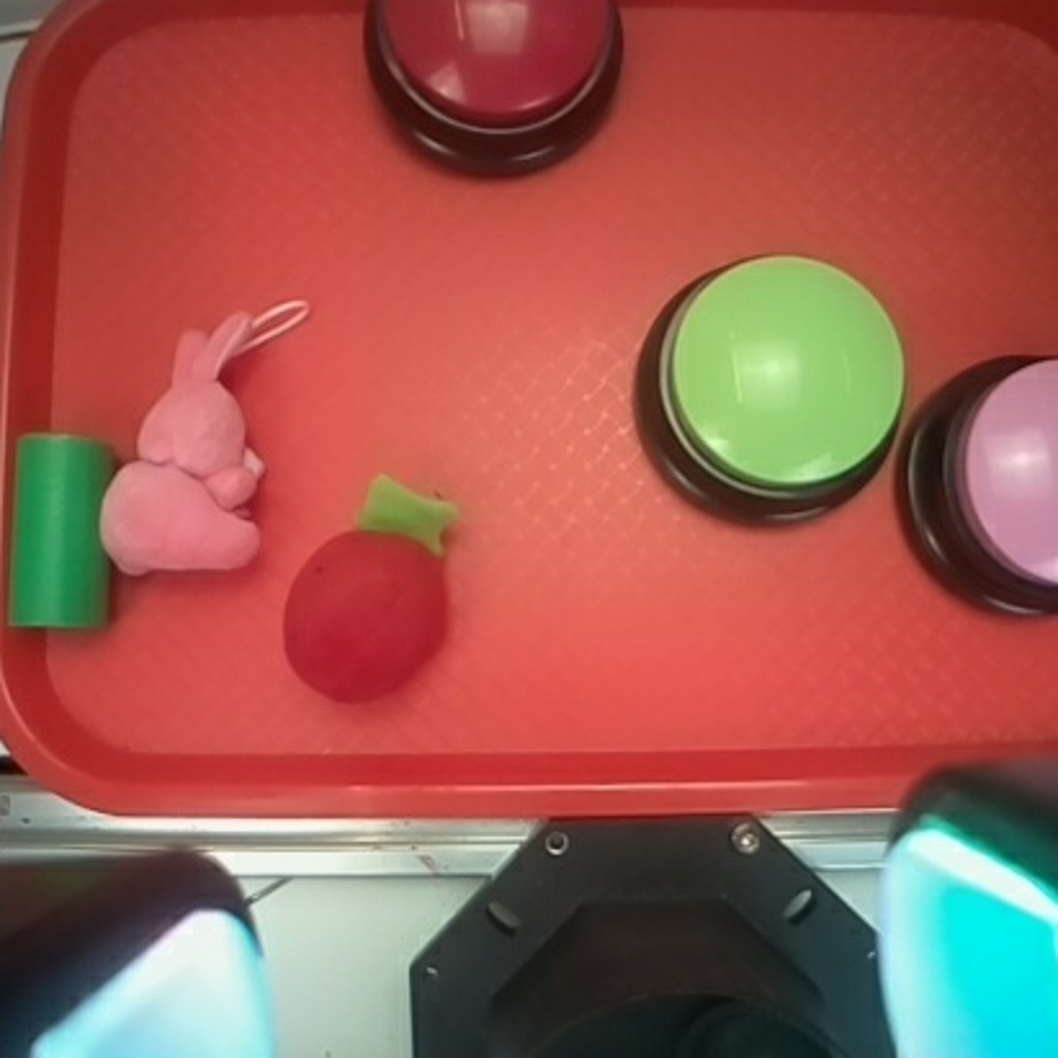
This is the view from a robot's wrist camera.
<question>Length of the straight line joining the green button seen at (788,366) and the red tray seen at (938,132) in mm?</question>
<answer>120mm</answer>
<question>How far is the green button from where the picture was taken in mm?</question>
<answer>261mm</answer>
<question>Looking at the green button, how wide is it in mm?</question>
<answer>73mm</answer>
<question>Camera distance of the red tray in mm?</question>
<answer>295mm</answer>
